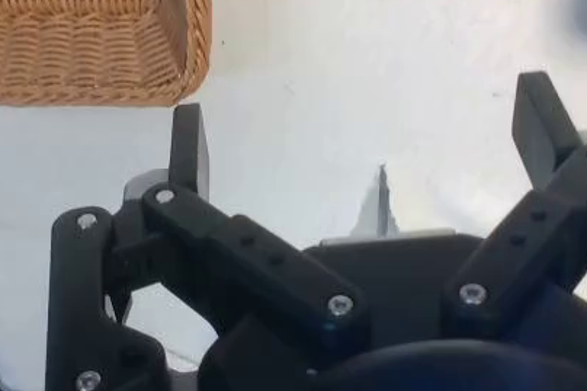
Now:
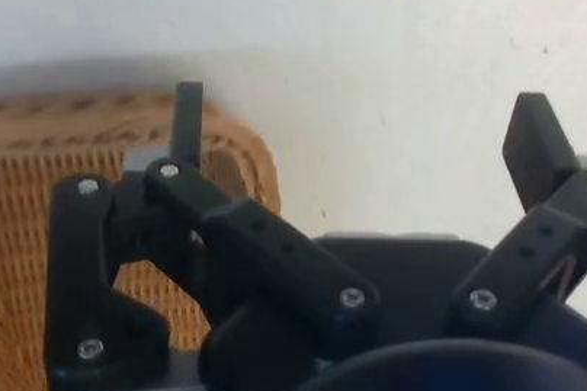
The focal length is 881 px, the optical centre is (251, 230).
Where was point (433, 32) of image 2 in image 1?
out of view
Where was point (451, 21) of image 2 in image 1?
out of view
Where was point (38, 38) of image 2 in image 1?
out of view
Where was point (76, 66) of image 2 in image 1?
out of view
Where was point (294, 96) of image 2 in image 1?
out of view
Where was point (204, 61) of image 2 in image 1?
out of view
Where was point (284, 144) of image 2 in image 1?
out of view
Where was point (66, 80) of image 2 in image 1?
out of view
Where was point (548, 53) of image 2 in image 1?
out of view
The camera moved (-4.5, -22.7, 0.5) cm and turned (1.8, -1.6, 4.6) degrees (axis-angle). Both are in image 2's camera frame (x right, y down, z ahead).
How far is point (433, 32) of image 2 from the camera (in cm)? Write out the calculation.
In image 1: out of view, so can't triangulate
Depth by eye ≈ 41.9 cm
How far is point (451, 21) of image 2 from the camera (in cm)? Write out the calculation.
In image 1: out of view, so can't triangulate
Depth by eye ≈ 41.5 cm
